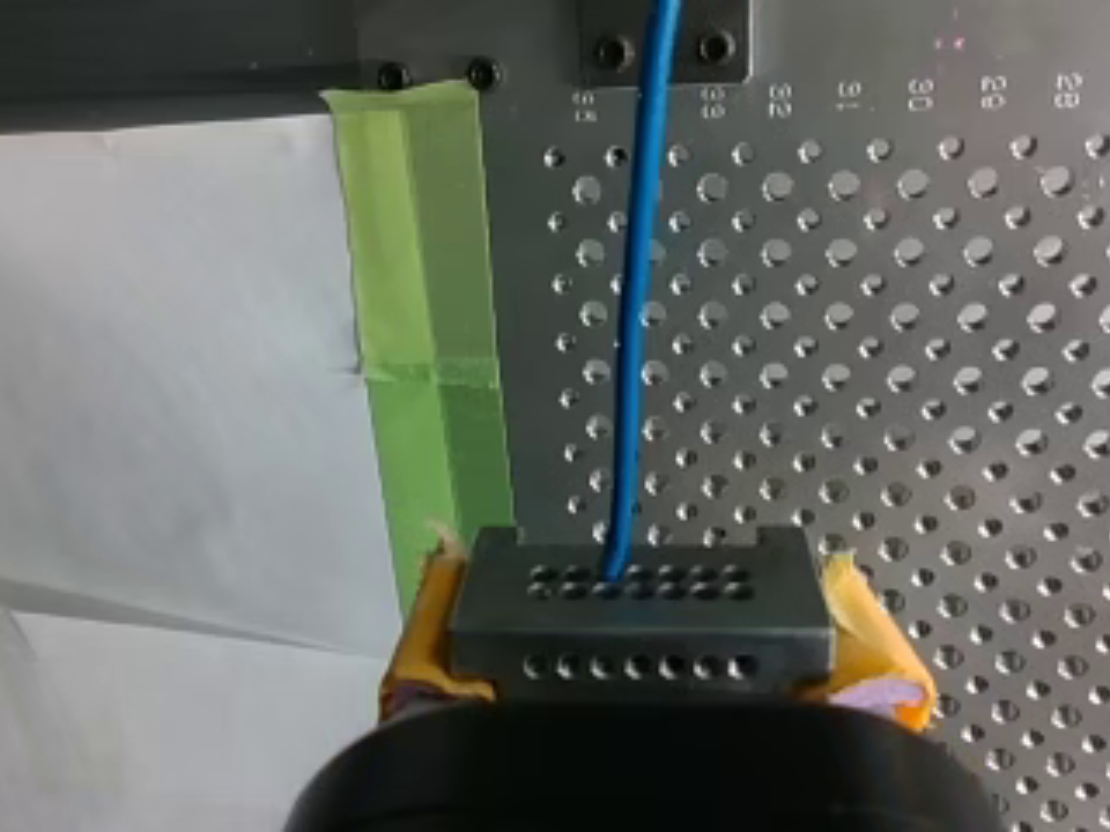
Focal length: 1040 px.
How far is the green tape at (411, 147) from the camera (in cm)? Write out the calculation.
Physical size ≈ 15.4 cm
Opposite edges: (402, 96), (460, 533)
Size in the image = √((460 − 402)² + (533 − 96)²) = 441 px
Depth = focal length × physical size / size in the image = 1040 × 15.4 / 441 = 36.3 cm
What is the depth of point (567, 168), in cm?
33.1
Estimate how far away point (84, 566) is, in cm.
43.7
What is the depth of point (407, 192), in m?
0.345
